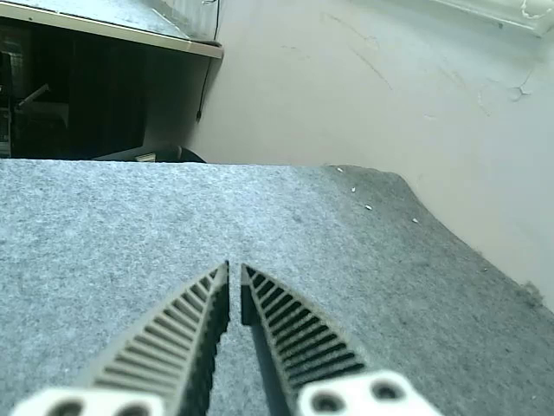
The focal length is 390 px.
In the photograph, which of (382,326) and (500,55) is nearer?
(382,326)

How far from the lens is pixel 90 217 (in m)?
0.30

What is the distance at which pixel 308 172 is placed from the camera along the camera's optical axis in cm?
45.9

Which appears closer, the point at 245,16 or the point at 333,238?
the point at 333,238

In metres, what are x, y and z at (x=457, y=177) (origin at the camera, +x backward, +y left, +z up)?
(-0.559, -0.259, 0.050)

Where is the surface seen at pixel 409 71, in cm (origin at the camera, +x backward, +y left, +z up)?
(-61.2, -20.7, 22.0)

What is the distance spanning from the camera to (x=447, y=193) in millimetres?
568

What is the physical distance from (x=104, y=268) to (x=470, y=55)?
1.751 feet

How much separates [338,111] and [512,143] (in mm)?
308

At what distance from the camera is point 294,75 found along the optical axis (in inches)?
32.23

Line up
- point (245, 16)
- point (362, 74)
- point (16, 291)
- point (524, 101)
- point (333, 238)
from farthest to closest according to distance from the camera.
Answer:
point (245, 16), point (362, 74), point (524, 101), point (333, 238), point (16, 291)

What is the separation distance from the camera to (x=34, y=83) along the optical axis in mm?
1276

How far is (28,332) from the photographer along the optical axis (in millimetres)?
223

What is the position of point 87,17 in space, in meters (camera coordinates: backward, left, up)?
(-0.838, 0.402, 0.416)

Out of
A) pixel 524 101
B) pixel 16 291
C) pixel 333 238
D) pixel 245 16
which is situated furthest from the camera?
pixel 245 16

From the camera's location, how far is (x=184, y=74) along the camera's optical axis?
1134 millimetres

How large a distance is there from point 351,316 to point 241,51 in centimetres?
83.0

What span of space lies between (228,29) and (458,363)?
3.128 ft

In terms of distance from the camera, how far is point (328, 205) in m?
0.41

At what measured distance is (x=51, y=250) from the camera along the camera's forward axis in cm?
27.1

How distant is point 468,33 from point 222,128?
0.67 metres

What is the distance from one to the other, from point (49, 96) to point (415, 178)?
4.123ft

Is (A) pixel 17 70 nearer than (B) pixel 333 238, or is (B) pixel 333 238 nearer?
(B) pixel 333 238
